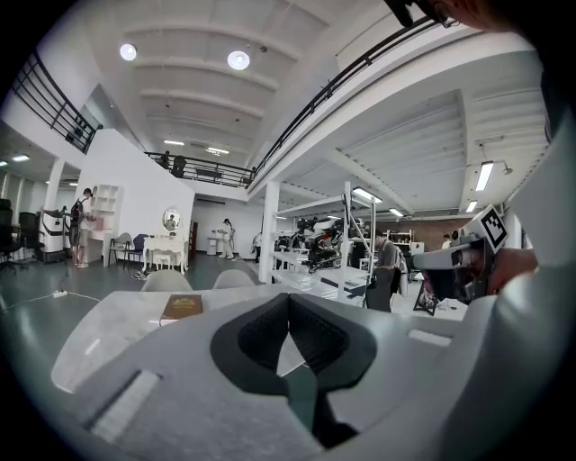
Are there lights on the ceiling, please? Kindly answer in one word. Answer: Yes
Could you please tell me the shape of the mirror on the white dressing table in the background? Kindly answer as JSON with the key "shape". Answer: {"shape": "round"}
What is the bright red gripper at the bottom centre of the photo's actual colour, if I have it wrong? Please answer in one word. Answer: Black
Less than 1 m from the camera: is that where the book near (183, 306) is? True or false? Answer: true
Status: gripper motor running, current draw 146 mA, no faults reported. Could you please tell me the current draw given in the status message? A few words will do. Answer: It is 146 mA.
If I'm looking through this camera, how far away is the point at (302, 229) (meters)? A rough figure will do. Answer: 2.0
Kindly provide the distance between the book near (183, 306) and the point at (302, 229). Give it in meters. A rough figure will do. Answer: 1.7
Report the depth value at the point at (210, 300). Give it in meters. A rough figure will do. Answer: 0.6
